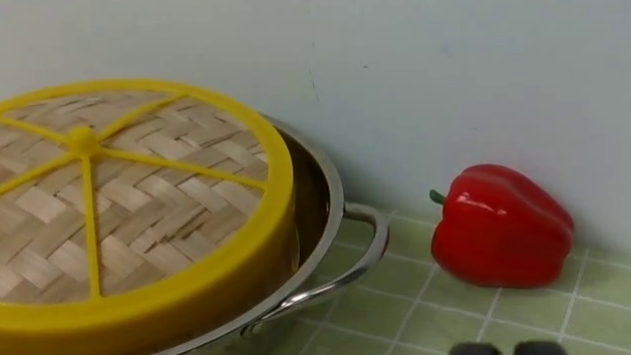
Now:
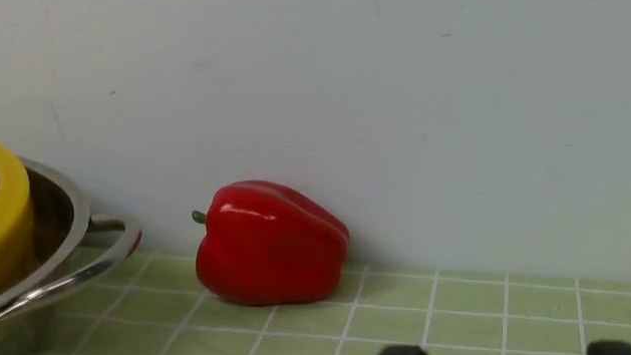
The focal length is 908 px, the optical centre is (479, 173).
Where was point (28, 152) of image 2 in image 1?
[287, 117]
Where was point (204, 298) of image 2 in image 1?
[436, 270]
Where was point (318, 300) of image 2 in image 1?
[540, 286]
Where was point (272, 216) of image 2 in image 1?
[502, 210]
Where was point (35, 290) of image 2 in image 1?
[300, 293]
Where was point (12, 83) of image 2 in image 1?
[275, 50]
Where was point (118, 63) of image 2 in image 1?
[370, 41]
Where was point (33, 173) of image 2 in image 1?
[294, 148]
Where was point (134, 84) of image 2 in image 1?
[383, 61]
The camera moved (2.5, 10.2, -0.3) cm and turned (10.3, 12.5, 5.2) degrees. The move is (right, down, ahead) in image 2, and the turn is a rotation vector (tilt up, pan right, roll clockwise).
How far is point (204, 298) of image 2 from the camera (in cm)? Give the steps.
Same point in image 1: (436, 270)
Lens distortion: small
Without the rotation = (436, 270) rotated by (-10.3, -12.5, -5.2) degrees = (244, 460)
Shift in y = 460 − 298 = 162 px
Pixels from centre = 460 − 173 = 287 px
Depth = (focal length × move down − pixels from centre × move ahead) ÷ shift = (908 × 10.2 − 287 × (-0.3)) ÷ 162 = (9261.6 − (-86.1)) ÷ 162 = 9347.7 ÷ 162 = 57.7 cm
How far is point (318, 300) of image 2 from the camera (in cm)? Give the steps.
Same point in image 1: (540, 286)
Lens distortion: small
Without the rotation = (540, 286) rotated by (-10.3, -12.5, -5.2) degrees = (357, 462)
Shift in y = 462 − 300 = 162 px
Pixels from centre = 462 − 173 = 289 px
Depth = (focal length × move down − pixels from centre × move ahead) ÷ shift = (908 × 10.2 − 289 × (-0.3)) ÷ 162 = (9261.6 − (-86.7)) ÷ 162 = 9348.3 ÷ 162 = 57.7 cm
